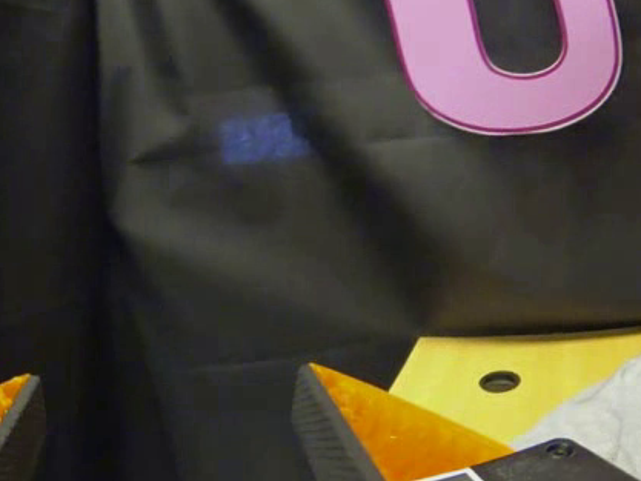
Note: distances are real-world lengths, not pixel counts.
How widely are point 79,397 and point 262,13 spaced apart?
626mm

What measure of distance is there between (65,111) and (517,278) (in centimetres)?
64.5

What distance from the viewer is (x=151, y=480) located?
2.292 feet

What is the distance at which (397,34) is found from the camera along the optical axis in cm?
56.8

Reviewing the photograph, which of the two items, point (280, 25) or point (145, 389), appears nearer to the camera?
point (280, 25)

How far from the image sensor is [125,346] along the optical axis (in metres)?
0.669

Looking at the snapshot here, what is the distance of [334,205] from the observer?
0.668 m

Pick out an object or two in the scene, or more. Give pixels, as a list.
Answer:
- sweatshirt (615,423)

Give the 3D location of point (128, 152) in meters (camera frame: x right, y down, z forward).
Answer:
(-0.262, -0.135, 0.626)

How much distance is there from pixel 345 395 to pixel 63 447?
22.16 inches

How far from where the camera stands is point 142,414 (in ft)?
2.268

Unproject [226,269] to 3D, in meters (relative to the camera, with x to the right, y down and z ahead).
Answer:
(-0.131, 0.048, 0.687)

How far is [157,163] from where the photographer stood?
25.09 inches

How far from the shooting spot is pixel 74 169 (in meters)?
0.542

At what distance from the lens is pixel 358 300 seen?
707mm

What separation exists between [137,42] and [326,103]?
0.917ft

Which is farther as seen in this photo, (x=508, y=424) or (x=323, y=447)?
(x=508, y=424)

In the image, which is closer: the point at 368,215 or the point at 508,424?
the point at 508,424
